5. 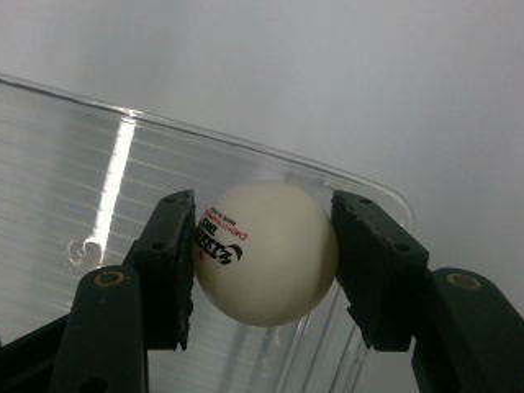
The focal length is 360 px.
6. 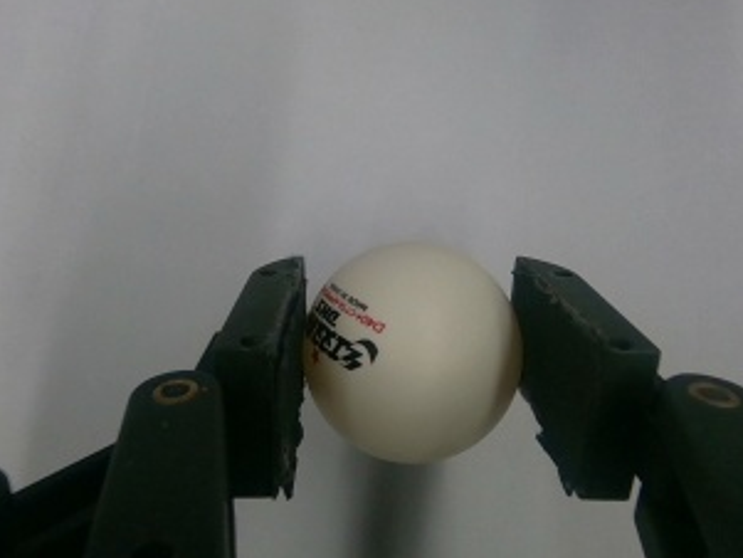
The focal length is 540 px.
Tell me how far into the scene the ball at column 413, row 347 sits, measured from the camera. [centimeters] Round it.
7 cm
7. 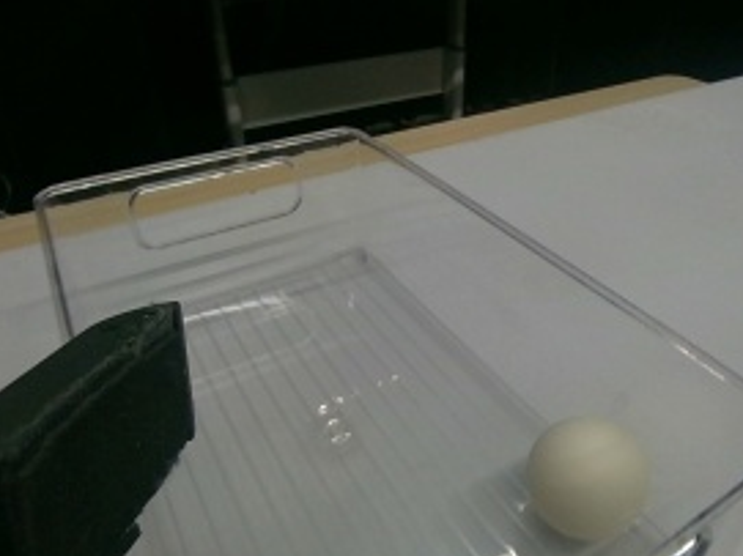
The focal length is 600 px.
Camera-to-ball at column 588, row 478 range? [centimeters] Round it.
19 cm
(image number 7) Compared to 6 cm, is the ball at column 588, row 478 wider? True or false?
False
